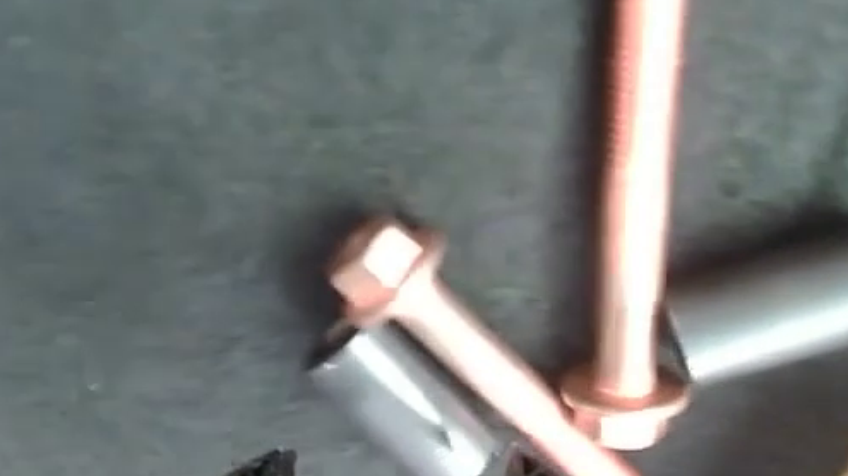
From this photo, how wide is the sleeve at [403, 403]?
Options: 0.01 m | 0.02 m
0.02 m

Which is at less depth: the bolts at [639, 153] or the sleeve at [403, 403]?
Options: the bolts | the sleeve
the bolts

